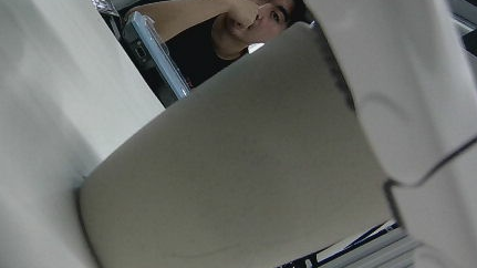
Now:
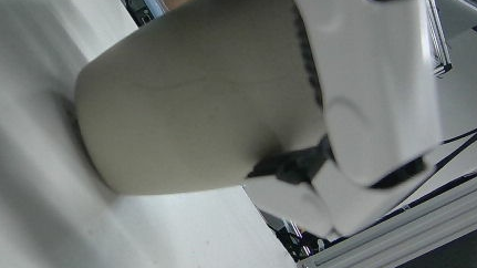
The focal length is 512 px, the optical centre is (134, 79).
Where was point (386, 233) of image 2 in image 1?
[370, 254]
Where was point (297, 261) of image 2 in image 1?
out of view
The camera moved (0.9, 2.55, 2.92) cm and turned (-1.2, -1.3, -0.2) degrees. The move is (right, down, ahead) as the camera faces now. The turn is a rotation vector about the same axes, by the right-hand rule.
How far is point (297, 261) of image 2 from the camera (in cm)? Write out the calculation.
Same point in image 1: out of view, so can't triangulate
Depth ≈ 74.2 cm
